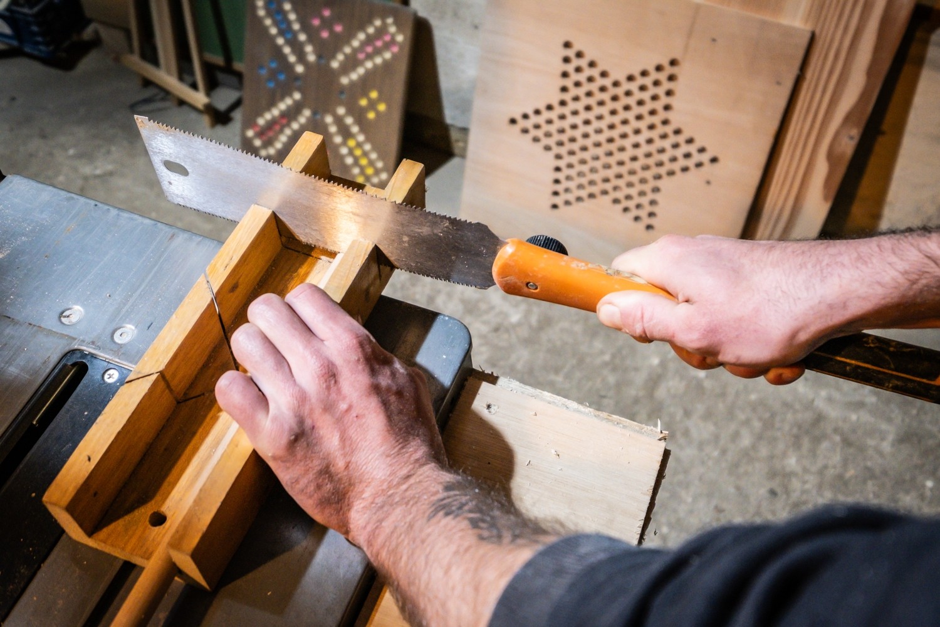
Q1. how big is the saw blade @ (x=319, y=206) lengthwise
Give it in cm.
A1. 24.0

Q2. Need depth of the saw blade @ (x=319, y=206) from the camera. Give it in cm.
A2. 55.0

